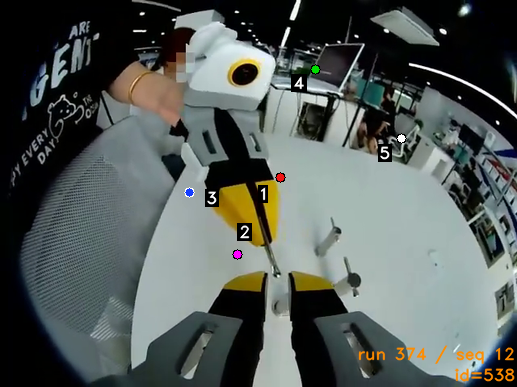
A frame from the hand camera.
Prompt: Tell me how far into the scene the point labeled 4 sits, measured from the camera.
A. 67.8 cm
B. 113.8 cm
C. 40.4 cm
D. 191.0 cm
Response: A

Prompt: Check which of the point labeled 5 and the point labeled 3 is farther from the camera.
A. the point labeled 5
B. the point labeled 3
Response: A

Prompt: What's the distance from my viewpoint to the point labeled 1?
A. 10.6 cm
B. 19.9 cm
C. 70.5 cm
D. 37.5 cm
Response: D

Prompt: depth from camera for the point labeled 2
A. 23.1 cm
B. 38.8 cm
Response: A

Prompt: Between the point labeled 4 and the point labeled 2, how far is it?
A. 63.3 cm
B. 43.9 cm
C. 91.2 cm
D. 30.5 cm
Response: C

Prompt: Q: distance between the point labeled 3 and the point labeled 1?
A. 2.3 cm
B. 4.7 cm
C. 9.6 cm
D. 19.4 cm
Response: D

